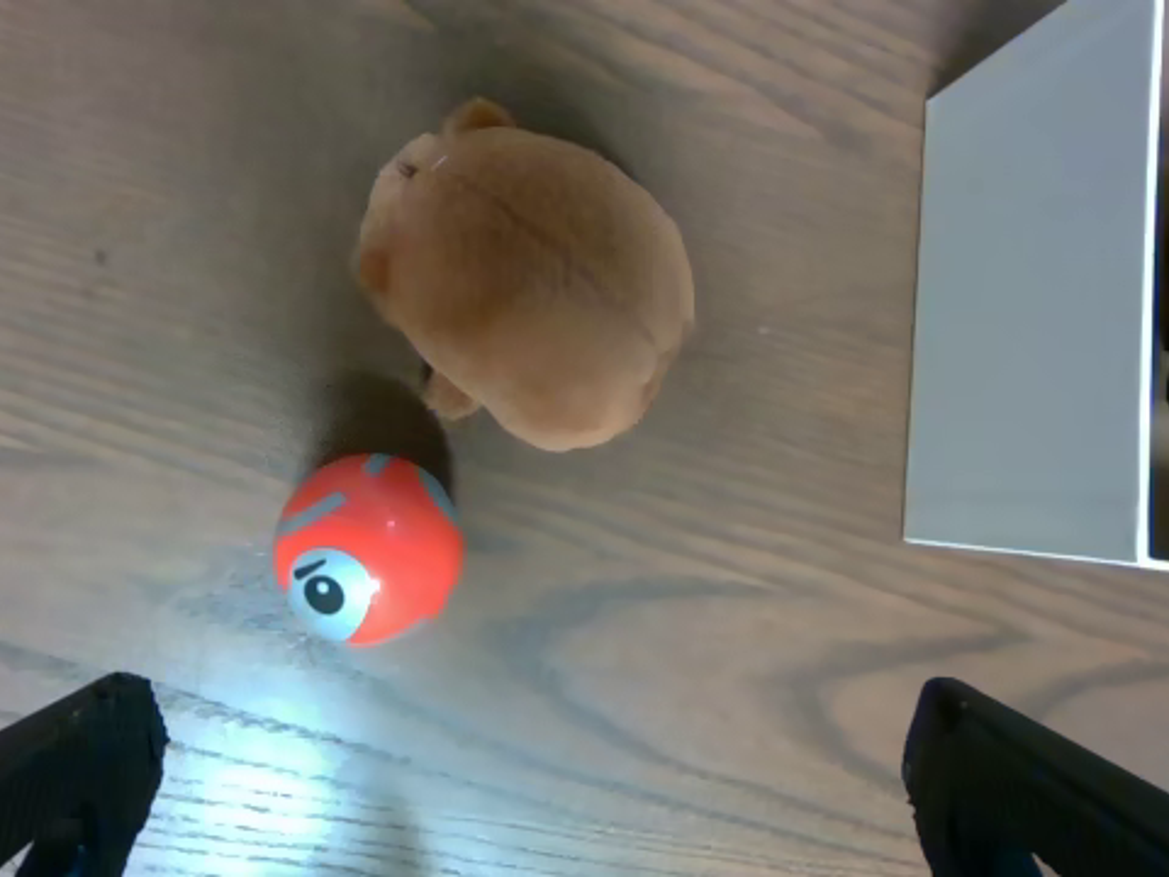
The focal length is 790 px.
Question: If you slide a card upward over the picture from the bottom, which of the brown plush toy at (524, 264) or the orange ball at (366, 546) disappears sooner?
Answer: The orange ball.

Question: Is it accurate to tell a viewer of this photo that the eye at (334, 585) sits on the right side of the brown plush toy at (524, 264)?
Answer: No.

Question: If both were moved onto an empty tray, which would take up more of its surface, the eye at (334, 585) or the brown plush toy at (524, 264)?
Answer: The brown plush toy.

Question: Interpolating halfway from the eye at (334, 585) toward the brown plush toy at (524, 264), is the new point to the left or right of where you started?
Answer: Right.

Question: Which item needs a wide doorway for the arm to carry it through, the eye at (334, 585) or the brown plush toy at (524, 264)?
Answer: The brown plush toy.

